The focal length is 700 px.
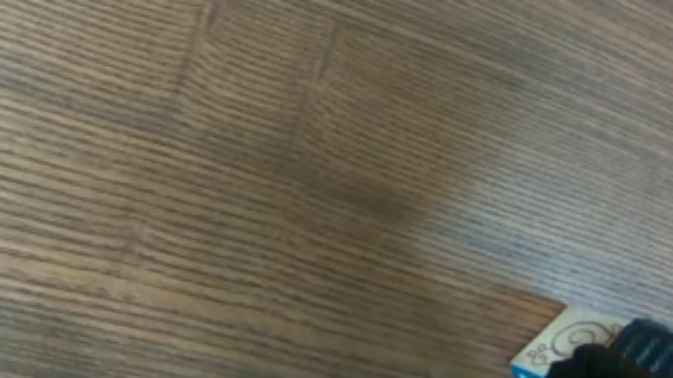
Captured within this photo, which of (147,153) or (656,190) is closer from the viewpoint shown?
(147,153)

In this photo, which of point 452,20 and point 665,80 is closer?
point 452,20

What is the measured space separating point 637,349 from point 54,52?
16.7 centimetres

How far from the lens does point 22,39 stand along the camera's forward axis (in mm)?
166

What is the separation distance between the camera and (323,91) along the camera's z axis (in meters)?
0.20

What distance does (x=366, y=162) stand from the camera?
21.2 centimetres

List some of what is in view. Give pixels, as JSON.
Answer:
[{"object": "blue-edged cube", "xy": [573, 333]}]

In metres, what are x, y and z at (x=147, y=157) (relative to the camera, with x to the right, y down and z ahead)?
(-0.051, -0.008, 0.182)

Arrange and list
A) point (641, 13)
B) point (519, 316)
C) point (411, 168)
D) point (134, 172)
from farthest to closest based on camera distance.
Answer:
point (641, 13) → point (519, 316) → point (411, 168) → point (134, 172)

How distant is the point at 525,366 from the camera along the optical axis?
0.24 m

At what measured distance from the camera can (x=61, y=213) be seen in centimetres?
17.3

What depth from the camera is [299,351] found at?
205mm

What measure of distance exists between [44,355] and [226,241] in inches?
2.21

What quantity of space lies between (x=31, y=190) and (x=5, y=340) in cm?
3.8

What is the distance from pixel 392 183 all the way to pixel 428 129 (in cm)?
2.1

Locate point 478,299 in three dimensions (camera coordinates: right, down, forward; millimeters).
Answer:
(44, 34, 232)

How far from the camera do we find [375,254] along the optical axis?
0.704 feet

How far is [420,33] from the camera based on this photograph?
22.0 centimetres
